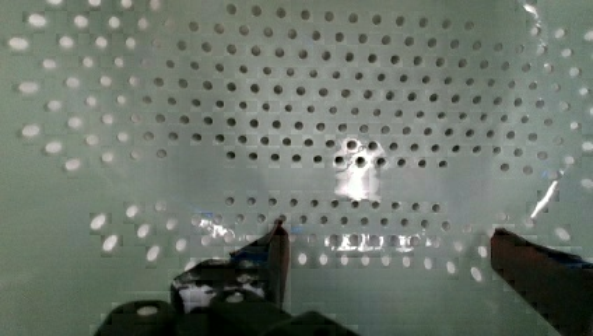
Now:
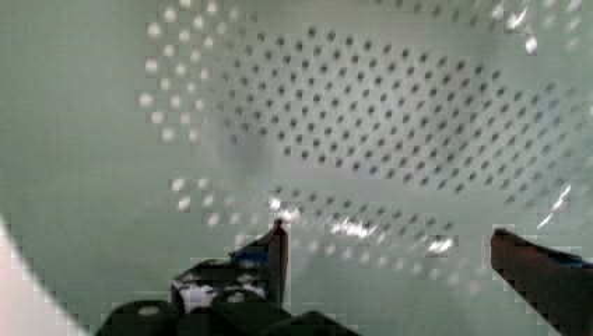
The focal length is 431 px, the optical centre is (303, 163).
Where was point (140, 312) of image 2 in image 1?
on the gripper
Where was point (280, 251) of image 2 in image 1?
on the gripper
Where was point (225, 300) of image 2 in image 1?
on the gripper
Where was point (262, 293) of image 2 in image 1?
on the gripper
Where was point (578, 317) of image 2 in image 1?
on the gripper
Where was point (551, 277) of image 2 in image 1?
on the gripper
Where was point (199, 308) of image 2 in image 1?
on the gripper
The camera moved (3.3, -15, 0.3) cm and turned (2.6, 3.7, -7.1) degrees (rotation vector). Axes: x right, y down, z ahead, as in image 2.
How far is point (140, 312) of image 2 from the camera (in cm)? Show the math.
Match in image 1: it moves with the camera, so can't triangulate
Estimated depth ≈ 9.6 cm
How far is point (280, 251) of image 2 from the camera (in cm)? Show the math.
Match in image 1: it moves with the camera, so can't triangulate
Estimated depth ≈ 14.2 cm
